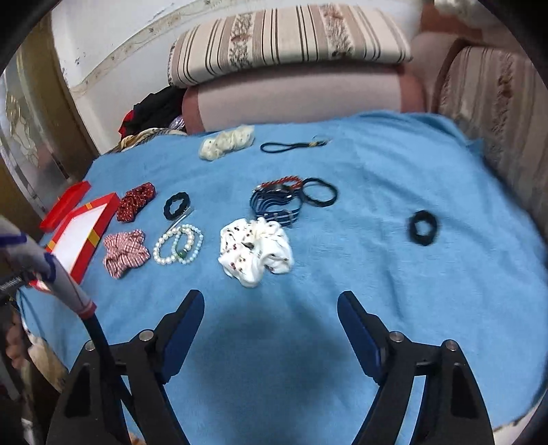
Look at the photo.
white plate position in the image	not in view
white scrunchie pixel	(x=255, y=253)
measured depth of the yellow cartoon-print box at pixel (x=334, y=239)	yellow cartoon-print box not visible
